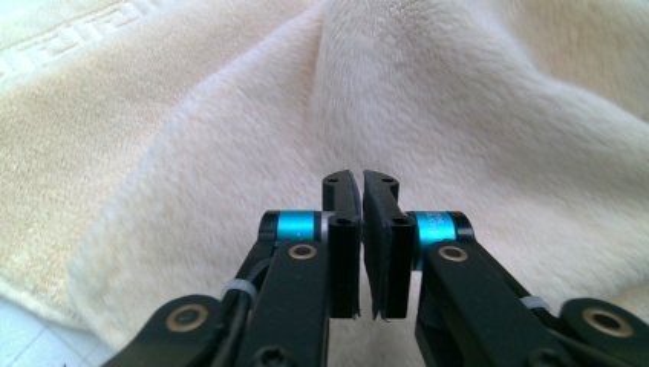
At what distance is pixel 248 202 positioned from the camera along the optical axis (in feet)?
0.464

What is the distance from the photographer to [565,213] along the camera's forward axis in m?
0.149

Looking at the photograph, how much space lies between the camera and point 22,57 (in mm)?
229

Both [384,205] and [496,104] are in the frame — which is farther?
[496,104]

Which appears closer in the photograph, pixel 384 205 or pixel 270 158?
pixel 384 205

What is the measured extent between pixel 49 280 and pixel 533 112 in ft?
0.749

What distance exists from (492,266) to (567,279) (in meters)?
0.079

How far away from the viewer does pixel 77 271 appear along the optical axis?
139mm

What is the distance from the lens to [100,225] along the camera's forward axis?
14.1 centimetres

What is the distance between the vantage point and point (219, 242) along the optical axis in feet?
0.429

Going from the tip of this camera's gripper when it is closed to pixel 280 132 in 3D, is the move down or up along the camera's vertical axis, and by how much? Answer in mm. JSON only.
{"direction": "up", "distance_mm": 32}

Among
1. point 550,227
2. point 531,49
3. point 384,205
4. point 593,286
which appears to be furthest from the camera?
point 531,49

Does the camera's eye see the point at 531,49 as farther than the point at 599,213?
Yes

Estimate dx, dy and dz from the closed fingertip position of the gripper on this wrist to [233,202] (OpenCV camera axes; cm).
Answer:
(-4.8, 0.1, 2.6)

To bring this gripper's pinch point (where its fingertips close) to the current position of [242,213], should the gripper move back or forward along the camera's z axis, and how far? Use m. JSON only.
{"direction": "forward", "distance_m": 0.025}

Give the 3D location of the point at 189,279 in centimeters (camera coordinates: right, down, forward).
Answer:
(-5.1, 3.6, 12.5)

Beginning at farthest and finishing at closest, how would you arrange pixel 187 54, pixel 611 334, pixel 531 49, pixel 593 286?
pixel 187 54 → pixel 531 49 → pixel 593 286 → pixel 611 334

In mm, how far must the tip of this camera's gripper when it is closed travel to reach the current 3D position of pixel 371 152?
51

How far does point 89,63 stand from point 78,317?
17.0 cm

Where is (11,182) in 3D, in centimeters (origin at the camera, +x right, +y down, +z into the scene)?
(-16.4, 0.0, 17.2)

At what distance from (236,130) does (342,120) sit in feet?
0.165

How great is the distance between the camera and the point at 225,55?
226mm

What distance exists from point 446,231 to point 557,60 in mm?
182

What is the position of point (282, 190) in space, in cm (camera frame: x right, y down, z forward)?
(-1.9, 0.3, 14.9)

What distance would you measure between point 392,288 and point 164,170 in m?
0.108

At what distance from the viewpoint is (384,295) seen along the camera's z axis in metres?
0.081

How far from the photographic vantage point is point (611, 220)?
149 mm
